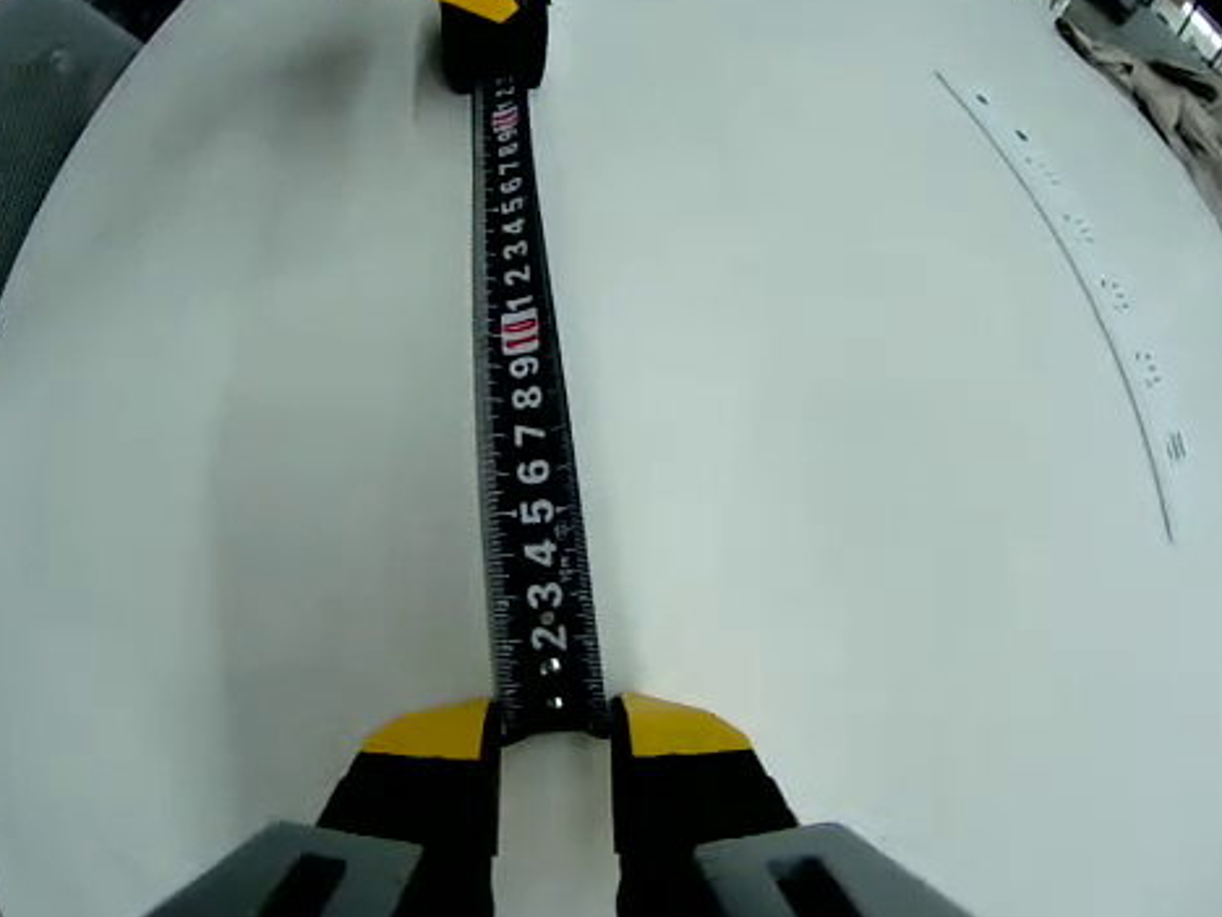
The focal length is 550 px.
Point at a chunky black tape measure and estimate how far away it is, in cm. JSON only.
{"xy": [541, 617], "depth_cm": 12.0}
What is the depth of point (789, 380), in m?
0.156
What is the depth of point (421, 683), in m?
0.128
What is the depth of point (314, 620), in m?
0.134
